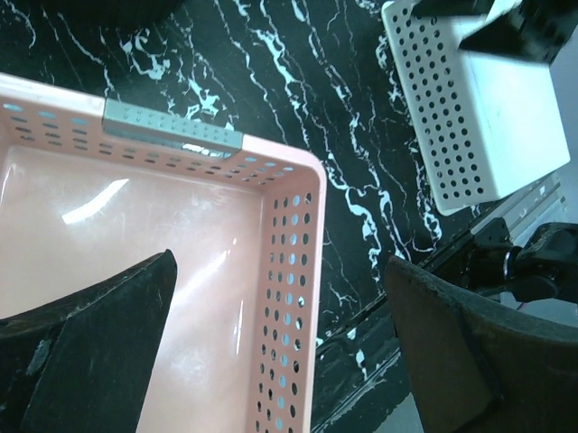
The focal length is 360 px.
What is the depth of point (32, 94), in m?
0.171
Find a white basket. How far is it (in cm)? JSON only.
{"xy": [484, 112], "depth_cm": 40.5}
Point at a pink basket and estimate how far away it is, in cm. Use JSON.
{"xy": [95, 200], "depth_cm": 25.7}
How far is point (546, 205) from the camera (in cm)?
61.7
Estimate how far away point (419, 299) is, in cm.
11.1
